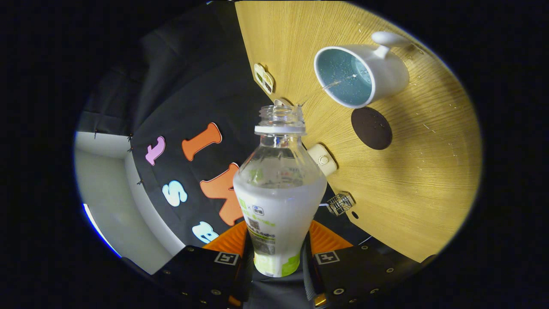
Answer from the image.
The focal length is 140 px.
**Question:** The spot at pixel (332,248) vs the dark round coaster at (371,128): is the first one farther from the camera? True or false?
**Answer:** false

**Question:** Depth estimate for the spot at pixel (357,148), please. [inches] Leave out the unit.
**Answer:** 11.3

**Question:** which one closer to camera, the white cup at (360,73) or the uncapped juice bottle at (278,189)?
**Answer:** uncapped juice bottle

**Question:** Given the spot at pixel (232,141) and the spot at pixel (372,158), return the one farther from the camera.
**Answer:** spot at pixel (232,141)

**Question:** Depth to the spot at pixel (185,227), please. [inches] Leave out the unit.
**Answer:** 30.2

**Question:** From where this photo was taken, how far away is the spot at pixel (382,123)? [inches] Leave out the unit.
**Answer:** 7.2

**Question:** What's the z-distance of the spot at pixel (381,221) from the camera? [inches] Leave out the unit.
**Answer:** 12.4

**Question:** How distant is the uncapped juice bottle at (278,189) from the dark round coaster at (371,128)? [inches] Leave out the unit.
**Answer:** 9.3

